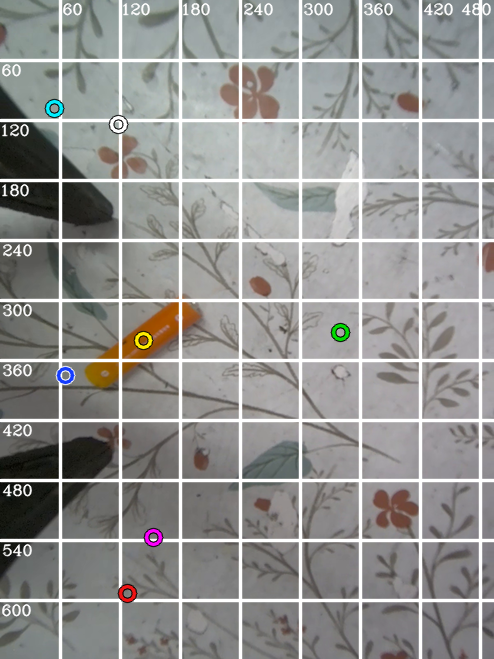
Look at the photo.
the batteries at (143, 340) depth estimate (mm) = 95
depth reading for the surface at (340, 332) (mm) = 103
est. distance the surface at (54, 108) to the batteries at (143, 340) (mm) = 84
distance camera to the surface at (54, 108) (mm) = 97
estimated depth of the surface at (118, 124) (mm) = 97
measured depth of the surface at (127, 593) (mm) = 118
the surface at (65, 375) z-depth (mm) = 108
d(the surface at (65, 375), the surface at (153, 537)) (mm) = 75
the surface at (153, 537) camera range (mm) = 114
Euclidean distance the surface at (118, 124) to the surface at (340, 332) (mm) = 103
